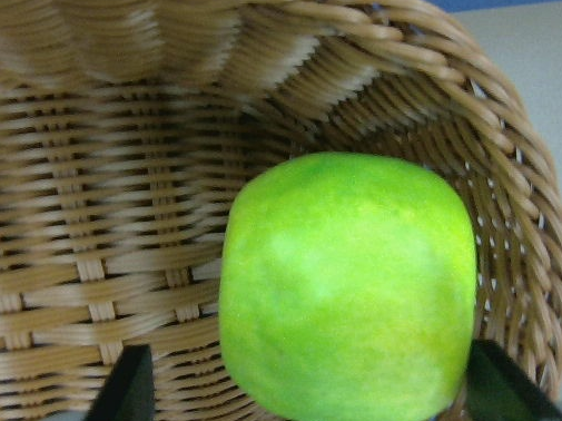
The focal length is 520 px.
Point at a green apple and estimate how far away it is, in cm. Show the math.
Position in the image: (348, 290)
Endpoints: (221, 281), (474, 299)
Apparent size = √((474 - 221)² + (299 - 281)²) = 254 px
Real size ≈ 7.2 cm
Distance from the camera = focal length · real size / apparent size = 520 · 7.2 / 254 = 14.7 cm
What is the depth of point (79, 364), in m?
0.201
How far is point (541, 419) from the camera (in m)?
0.109
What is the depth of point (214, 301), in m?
0.209
